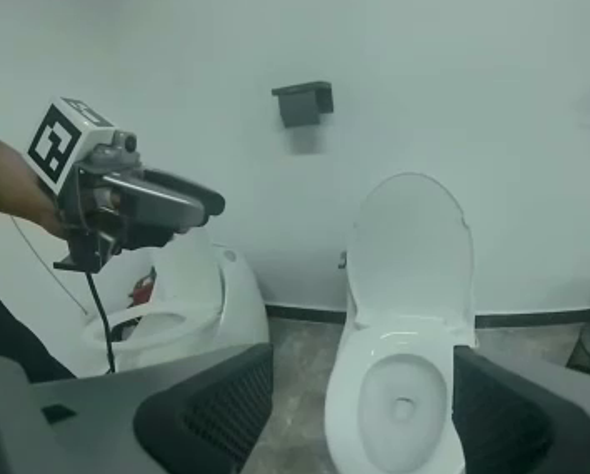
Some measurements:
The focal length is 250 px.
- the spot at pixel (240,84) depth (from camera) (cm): 91.0
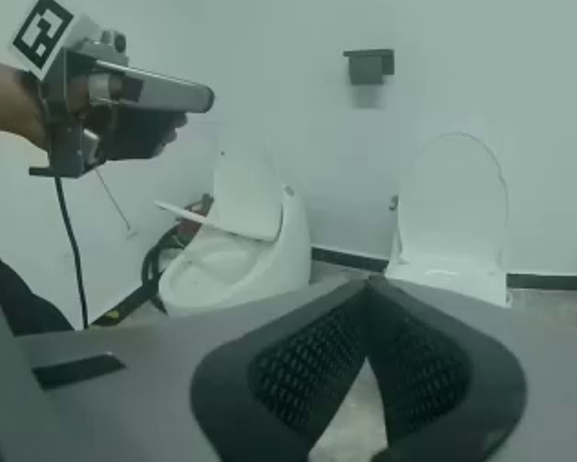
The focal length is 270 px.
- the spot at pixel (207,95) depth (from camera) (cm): 22.2
